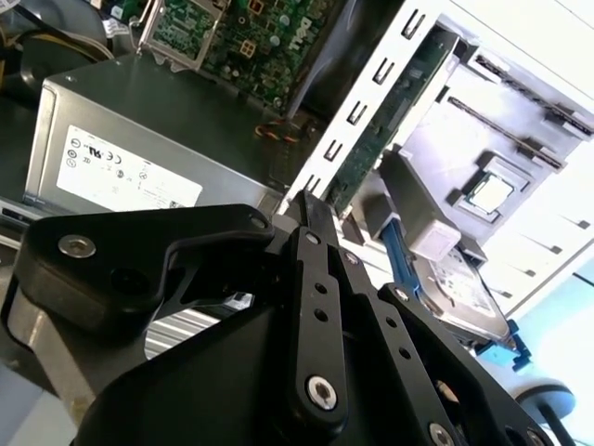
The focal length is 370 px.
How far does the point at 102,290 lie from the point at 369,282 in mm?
77

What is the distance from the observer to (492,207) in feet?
1.245

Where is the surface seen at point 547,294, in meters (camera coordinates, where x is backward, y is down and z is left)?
(-0.467, 0.092, -0.322)

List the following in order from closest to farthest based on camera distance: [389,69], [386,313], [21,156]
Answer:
[386,313], [389,69], [21,156]

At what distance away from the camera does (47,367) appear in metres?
0.066

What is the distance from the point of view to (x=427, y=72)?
263 millimetres

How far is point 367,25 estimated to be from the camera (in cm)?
17.4

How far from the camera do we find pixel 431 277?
0.314m

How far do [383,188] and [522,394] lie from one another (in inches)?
83.07

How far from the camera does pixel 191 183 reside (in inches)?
8.51

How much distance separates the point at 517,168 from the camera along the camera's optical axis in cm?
36.1

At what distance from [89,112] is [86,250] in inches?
6.16

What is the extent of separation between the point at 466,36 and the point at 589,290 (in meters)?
0.423

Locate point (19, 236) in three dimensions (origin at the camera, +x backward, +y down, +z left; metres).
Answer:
(-0.220, 0.009, 0.168)

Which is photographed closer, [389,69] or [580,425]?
[389,69]

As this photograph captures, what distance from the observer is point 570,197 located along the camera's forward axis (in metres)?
0.393

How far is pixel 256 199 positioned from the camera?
221 mm

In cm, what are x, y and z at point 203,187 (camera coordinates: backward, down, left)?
(-21.8, -2.1, 5.5)

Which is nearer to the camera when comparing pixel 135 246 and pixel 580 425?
pixel 135 246

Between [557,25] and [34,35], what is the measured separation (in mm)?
437

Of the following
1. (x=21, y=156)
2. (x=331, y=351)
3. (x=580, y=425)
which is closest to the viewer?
(x=331, y=351)

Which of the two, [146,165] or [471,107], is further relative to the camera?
[471,107]

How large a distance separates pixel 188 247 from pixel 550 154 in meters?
0.368
